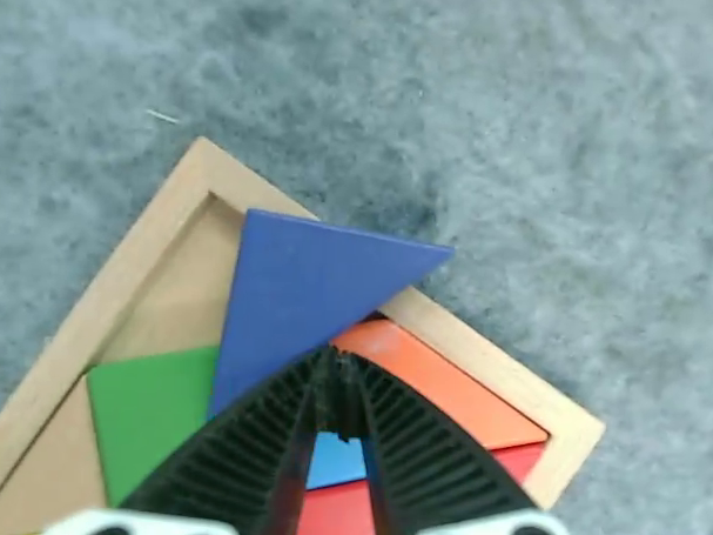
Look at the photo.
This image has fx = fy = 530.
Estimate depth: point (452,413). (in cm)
Point (452,413) sits about 12.6 cm away.

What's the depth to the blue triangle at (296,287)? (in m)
Roughly 0.116 m from the viewpoint.

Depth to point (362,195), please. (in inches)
It's about 5.3 in away.

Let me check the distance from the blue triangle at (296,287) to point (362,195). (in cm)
~3.3 cm

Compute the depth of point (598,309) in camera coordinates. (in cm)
13.5 cm, roughly.

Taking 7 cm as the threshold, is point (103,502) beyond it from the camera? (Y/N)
Y

